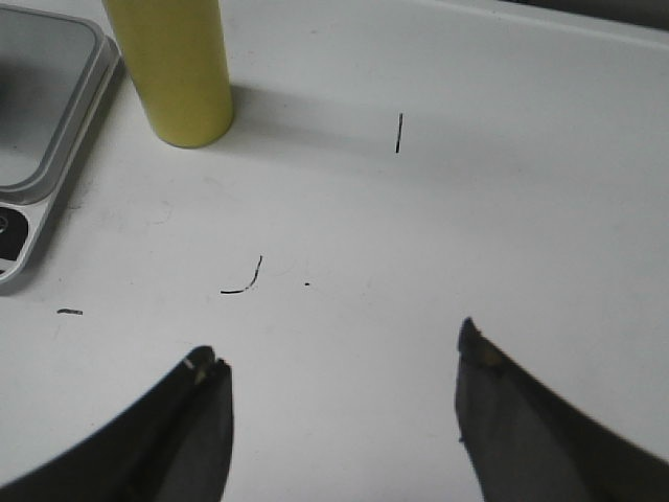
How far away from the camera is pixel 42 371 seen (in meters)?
0.306

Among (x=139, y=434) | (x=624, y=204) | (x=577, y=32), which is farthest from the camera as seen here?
(x=577, y=32)

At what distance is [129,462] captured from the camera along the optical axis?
0.070 meters

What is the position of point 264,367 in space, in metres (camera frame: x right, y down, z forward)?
(-0.041, 0.080, 0.319)

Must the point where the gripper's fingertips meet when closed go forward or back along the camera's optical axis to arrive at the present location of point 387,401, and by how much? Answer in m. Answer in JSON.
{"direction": "forward", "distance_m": 0.200}

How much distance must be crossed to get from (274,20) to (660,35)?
1.151ft

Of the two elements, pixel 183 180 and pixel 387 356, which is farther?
pixel 183 180

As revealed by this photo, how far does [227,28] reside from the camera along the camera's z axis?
1.423 ft

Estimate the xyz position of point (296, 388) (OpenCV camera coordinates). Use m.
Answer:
(-0.021, 0.091, 0.315)

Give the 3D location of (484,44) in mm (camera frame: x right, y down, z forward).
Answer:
(134, -170, 453)

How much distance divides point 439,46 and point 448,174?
12.9 centimetres

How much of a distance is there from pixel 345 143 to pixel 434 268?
4.64 inches

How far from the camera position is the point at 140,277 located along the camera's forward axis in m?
0.336

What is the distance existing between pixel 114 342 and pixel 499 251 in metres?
0.262

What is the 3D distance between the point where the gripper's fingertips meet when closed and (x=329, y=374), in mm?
210

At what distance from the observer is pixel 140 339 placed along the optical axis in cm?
32.0

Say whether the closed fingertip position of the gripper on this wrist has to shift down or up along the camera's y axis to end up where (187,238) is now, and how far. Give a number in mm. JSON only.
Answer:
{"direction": "up", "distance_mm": 32}

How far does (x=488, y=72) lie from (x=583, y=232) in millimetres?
158

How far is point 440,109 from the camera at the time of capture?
41.9cm

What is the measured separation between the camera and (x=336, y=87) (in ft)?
1.372

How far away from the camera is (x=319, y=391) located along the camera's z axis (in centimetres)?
31.5

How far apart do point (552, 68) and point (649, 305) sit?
214 mm

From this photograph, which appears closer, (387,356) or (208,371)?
(208,371)

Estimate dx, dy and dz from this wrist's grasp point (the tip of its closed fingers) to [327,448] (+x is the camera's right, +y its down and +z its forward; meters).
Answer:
(-0.005, 0.090, 0.185)

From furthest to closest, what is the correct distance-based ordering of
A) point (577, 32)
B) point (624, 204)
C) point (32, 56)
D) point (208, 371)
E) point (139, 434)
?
point (577, 32)
point (624, 204)
point (32, 56)
point (208, 371)
point (139, 434)

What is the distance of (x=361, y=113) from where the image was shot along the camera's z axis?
0.409m

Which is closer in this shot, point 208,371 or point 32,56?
point 208,371
